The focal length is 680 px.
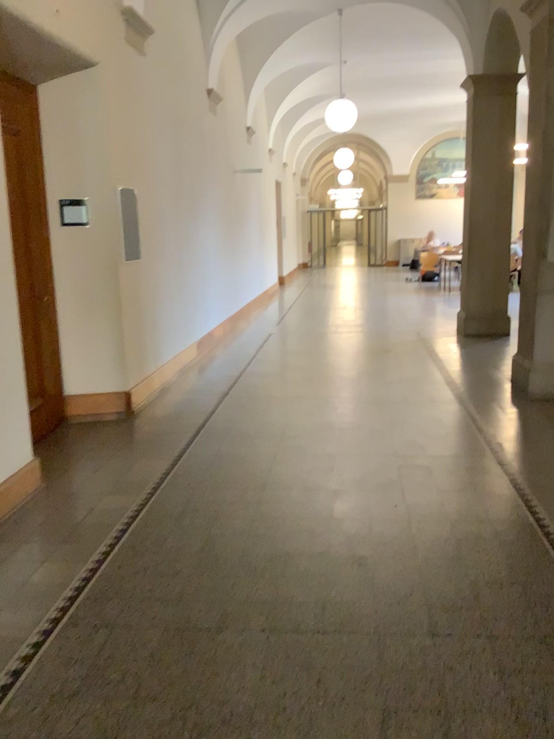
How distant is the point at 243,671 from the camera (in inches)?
92.4

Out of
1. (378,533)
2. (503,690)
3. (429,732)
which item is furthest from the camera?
(378,533)

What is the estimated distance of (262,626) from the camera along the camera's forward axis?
2616mm

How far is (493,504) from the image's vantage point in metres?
3.67

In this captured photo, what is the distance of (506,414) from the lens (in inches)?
195

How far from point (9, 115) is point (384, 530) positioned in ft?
12.2

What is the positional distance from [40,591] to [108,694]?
83 cm

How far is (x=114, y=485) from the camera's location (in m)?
4.14

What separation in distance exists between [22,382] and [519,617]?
271 cm

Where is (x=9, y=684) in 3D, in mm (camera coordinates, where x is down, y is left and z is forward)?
(1054, 897, 2318)

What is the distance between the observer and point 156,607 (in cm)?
277

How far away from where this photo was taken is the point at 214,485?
4.04 m

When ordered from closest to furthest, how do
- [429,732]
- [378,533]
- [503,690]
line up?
1. [429,732]
2. [503,690]
3. [378,533]

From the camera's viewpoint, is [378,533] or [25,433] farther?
[25,433]

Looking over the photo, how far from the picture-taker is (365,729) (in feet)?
6.69

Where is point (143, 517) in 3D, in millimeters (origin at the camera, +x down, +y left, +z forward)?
(782, 704, 3642)

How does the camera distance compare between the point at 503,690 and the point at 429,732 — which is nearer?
the point at 429,732

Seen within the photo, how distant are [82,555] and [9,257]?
161 cm

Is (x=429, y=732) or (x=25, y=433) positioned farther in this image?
(x=25, y=433)

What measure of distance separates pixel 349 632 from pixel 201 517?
4.14ft

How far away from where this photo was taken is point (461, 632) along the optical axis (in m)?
2.54

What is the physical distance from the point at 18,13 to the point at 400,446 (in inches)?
137

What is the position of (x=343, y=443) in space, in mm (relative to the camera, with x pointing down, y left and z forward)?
(499, -445, 4618)
